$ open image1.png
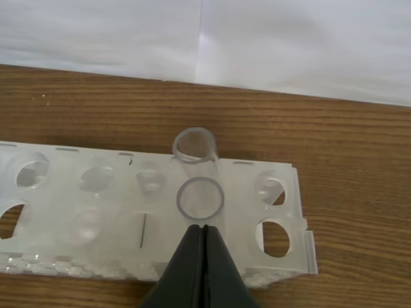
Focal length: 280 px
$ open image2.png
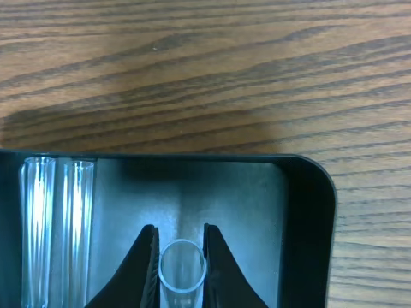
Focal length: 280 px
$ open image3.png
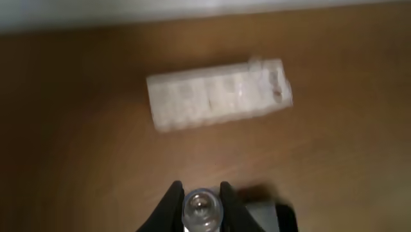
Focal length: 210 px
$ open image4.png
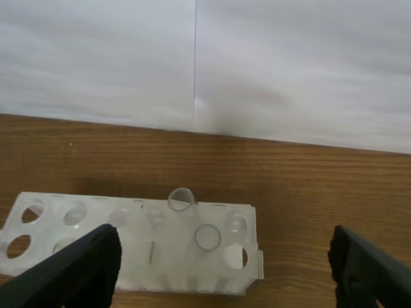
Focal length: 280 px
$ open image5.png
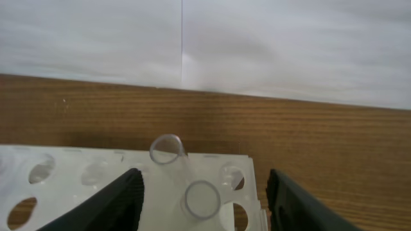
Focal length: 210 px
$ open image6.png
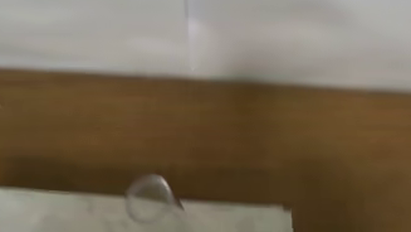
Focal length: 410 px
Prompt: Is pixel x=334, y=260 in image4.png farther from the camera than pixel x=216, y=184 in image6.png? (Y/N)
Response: N

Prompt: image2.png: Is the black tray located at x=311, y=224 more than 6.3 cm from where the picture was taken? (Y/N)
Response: Y

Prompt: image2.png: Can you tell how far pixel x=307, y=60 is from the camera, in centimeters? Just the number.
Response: 16.4

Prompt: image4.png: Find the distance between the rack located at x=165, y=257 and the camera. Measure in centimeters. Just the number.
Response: 19.6

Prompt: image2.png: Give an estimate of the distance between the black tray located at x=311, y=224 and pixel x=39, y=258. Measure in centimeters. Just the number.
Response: 16.5

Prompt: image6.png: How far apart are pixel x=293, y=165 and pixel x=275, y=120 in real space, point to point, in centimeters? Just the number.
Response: 3.9

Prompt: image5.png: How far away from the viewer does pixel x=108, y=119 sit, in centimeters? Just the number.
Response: 25.8

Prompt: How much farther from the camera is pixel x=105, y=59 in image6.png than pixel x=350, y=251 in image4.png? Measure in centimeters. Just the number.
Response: 24.4

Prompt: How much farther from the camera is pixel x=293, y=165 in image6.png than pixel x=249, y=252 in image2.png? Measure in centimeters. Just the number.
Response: 11.4

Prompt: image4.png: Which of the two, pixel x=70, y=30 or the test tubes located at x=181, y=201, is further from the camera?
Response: pixel x=70, y=30

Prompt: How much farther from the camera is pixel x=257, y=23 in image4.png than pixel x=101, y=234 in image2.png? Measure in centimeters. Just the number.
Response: 7.4

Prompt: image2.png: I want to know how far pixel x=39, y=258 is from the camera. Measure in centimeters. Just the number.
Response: 17.0

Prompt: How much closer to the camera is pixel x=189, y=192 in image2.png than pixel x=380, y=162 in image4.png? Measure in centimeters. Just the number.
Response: 18.5

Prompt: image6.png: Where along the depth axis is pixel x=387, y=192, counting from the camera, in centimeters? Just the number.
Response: 27.6

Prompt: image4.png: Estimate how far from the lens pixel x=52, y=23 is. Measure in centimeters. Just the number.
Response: 26.5

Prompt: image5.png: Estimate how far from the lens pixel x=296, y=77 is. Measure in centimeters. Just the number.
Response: 27.0

